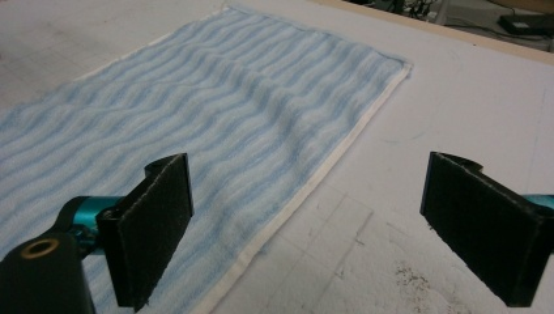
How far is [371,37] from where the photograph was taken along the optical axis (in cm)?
32.4

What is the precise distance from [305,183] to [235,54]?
0.184 m

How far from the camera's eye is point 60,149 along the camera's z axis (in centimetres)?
21.6

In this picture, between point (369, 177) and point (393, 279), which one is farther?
point (369, 177)

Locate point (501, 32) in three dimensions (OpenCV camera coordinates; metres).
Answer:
(1.290, -0.719, 1.612)

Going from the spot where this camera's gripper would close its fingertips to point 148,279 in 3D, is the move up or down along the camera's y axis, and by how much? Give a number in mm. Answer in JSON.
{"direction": "down", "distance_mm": 23}

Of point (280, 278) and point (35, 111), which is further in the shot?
point (35, 111)

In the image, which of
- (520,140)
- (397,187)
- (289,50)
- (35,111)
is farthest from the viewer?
(289,50)

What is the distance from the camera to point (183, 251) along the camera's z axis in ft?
0.529

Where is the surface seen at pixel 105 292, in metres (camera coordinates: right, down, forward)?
(-0.089, 0.070, 0.147)

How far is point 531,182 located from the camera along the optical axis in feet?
0.613

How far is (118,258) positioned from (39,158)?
0.205 metres

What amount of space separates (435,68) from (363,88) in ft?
0.273

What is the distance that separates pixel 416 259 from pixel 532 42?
2010 mm

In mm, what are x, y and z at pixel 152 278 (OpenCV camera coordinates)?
(-32, 31, 74)

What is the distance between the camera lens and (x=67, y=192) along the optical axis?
189mm

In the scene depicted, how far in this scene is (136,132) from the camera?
0.227 metres

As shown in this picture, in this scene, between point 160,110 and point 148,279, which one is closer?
point 148,279

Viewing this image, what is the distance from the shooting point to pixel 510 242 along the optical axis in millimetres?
65

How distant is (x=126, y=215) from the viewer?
63 millimetres

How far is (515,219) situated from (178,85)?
0.265 meters

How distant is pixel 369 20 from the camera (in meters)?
0.353

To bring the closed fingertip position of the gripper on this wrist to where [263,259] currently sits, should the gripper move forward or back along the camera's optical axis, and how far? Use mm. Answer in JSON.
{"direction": "forward", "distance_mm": 45}

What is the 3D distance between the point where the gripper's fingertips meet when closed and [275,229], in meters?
0.067

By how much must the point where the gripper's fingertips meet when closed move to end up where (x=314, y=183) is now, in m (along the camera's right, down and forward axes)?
(0.017, 0.009, 0.078)

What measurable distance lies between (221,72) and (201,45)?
0.066 m

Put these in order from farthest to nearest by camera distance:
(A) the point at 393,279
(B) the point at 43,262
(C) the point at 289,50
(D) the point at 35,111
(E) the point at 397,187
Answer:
(C) the point at 289,50, (D) the point at 35,111, (E) the point at 397,187, (A) the point at 393,279, (B) the point at 43,262
